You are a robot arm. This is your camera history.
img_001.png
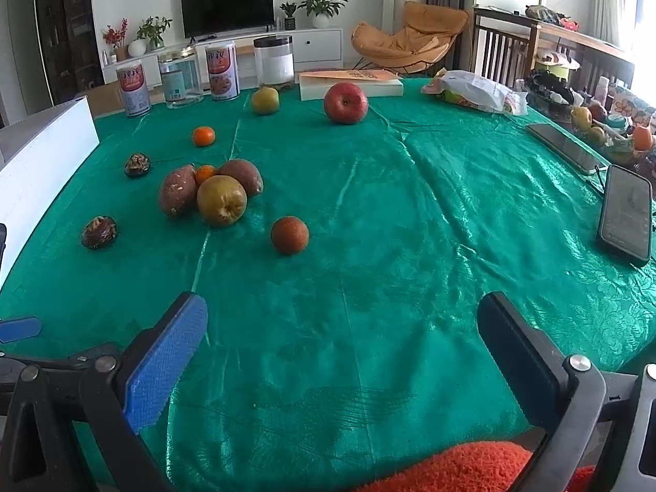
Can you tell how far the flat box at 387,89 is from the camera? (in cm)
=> Looks like 61.0 centimetres.
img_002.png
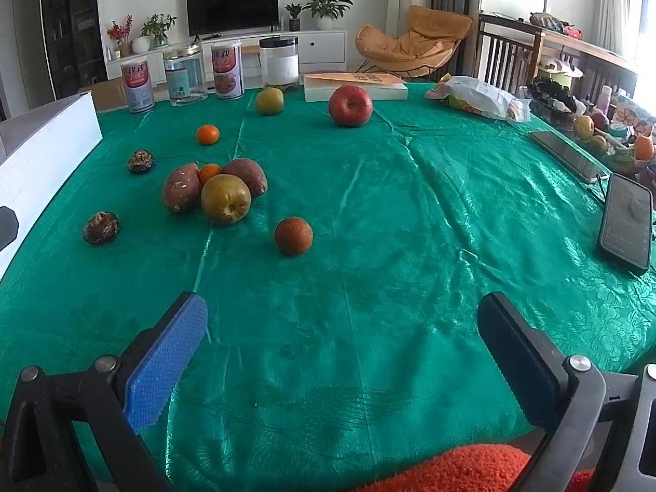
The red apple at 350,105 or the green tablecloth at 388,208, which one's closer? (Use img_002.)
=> The green tablecloth.
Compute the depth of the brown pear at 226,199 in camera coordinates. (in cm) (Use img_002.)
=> Somewhere near 27.9 centimetres.
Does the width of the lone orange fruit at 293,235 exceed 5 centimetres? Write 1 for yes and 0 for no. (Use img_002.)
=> 0
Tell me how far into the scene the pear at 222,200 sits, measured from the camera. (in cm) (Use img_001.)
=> Approximately 27.9 centimetres.
